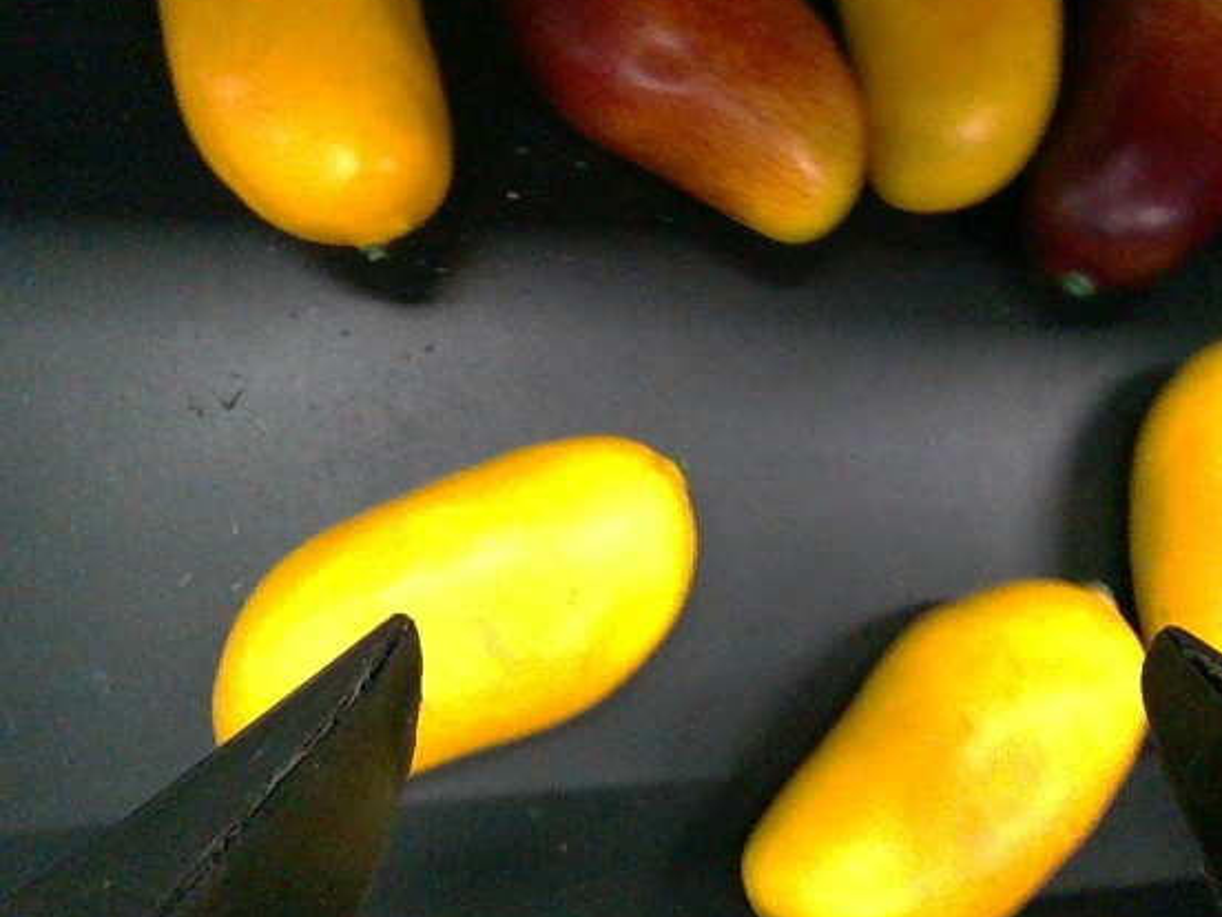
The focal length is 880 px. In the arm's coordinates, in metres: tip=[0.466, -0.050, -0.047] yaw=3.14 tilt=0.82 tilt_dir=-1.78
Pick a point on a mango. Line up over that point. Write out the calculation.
Mango: pixel (953, 769)
Where the gripper would land: (637, 677)
Error right in the image ≈ 0.073 m
Error up in the image ≈ -0.020 m
Image right, in the arm's axes = (cos(yaw), sin(yaw)) = (cos(3.14), sin(3.14)) = (-1.000, 0.002)
Image up, in the arm's axes = (-sin(yaw), cos(yaw)) = (-0.002, -1.000)
Move = error right * image right + error up * image up = 0.073 * (-1.000, 0.002) + (-0.020) * (-0.002, -1.000) = (-0.073, 0.020) m
New position = tip + move = (0.466, -0.050) + (-0.073, 0.020) = (0.393, -0.030) m
Length of the move = sqrt((-0.073)^2 + 0.020^2) = 0.076 m
Lined up already (within 0.02 m)? 0.076 >= 0.02, so no
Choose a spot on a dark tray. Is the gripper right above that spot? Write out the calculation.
Dark tray: pixel (667, 357)
Where the gripper would land: (637, 677)
Error right in the image ≈ 0.010 m
Error up in the image ≈ 0.090 m
Image right, in the arm's axes = (cos(yaw), sin(yaw)) = (cos(3.14), sin(3.14)) = (-1.000, 0.002)
Image up, in the arm's axes = (-sin(yaw), cos(yaw)) = (-0.002, -1.000)
Move = error right * image right + error up * image up = 0.010 * (-1.000, 0.002) + 0.090 * (-0.002, -1.000) = (-0.010, -0.090) m
New position = tip + move = (0.466, -0.050) + (-0.010, -0.090) = (0.456, -0.140) m
Length of the move = sqrt((-0.010)^2 + (-0.090)^2) = 0.091 m
Lined up (within 0.02 m)? 0.091 >= 0.02, so no
